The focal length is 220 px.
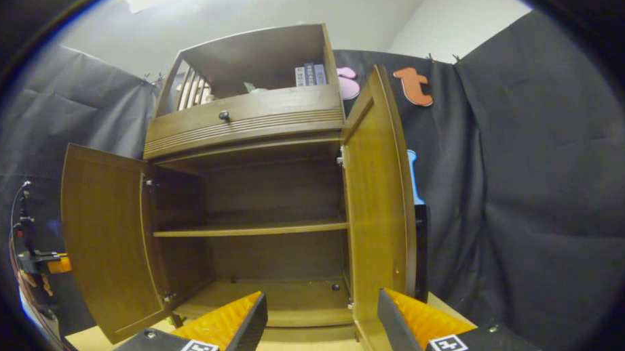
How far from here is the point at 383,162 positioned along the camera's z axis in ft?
0.786

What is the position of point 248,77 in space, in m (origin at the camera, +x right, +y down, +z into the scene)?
(-0.316, -0.567, 0.962)

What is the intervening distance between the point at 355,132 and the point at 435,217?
693 mm

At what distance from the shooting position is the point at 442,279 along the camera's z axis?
76.3cm

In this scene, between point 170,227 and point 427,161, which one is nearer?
point 170,227

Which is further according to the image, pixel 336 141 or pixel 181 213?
pixel 181 213

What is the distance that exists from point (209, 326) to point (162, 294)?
2.004 feet

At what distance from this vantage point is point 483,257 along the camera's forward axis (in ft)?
2.449

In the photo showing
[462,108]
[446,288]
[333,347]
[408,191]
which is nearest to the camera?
[408,191]

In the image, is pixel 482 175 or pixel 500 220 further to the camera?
pixel 482 175

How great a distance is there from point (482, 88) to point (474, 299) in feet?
4.148

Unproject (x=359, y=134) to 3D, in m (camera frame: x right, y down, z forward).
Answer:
(0.074, -0.076, 0.339)

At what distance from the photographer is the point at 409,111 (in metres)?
0.927

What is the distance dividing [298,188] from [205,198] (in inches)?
15.49

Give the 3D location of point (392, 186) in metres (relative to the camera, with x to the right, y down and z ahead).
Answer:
(0.083, 0.011, 0.216)

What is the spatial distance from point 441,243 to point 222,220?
93.2cm

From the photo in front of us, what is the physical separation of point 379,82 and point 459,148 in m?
0.872

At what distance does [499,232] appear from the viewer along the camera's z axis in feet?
2.202

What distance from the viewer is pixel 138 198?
46.7 centimetres

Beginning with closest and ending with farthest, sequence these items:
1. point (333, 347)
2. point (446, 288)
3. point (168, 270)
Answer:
point (333, 347) < point (168, 270) < point (446, 288)

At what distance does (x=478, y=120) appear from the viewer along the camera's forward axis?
0.838 m

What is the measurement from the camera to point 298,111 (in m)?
0.504

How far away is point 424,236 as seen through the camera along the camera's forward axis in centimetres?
20.3
